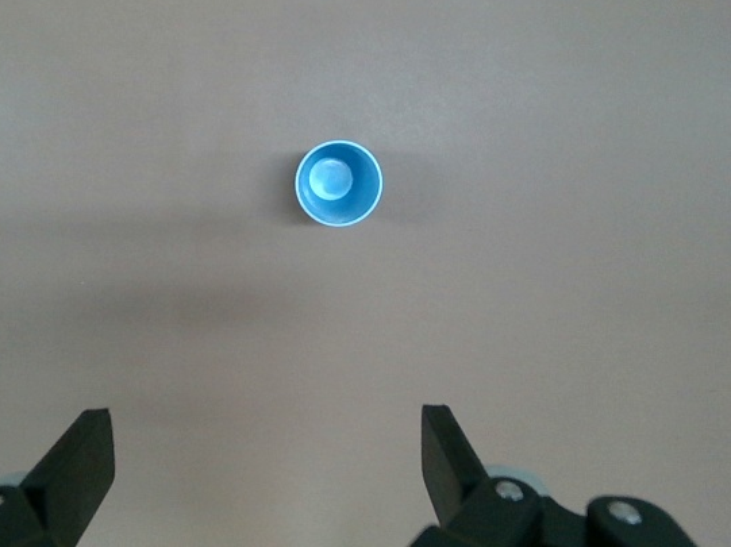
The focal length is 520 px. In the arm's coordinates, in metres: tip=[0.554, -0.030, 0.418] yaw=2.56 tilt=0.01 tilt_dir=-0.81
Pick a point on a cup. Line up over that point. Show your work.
Cup: pixel (339, 184)
Where the gripper would land: (292, 235)
Gap right in the picture ≈ 0.054 m
Gap up in the picture ≈ 0.057 m
Picture right, in the arm's axes = (cos(yaw), sin(yaw)) = (cos(2.56), sin(2.56)) = (-0.836, 0.549)
Picture up, in the arm's axes = (-sin(yaw), cos(yaw)) = (-0.549, -0.836)
Move = gap right · picture right + gap up · picture up = 0.054 · (-0.836, 0.549) + 0.057 · (-0.549, -0.836) = (-0.076, -0.018) m
New position = tip + move = (0.554, -0.030) + (-0.076, -0.018) = (0.478, -0.048) m
Distance to move = √((-0.076)² + (-0.018)²) = 0.078 m
Already lined up (within 0.02 m)? 0.078 ≥ 0.02, so no
